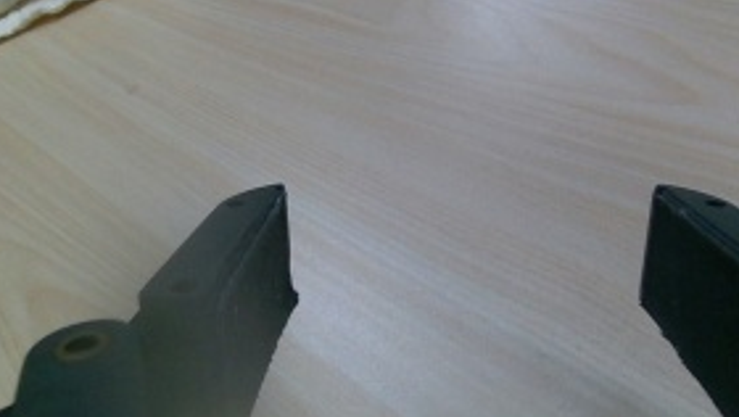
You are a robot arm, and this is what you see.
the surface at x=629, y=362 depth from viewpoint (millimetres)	131
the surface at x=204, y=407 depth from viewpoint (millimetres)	71
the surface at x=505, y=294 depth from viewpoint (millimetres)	149
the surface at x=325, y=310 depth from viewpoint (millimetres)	161
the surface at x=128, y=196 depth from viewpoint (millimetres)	210
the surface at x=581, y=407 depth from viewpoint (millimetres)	127
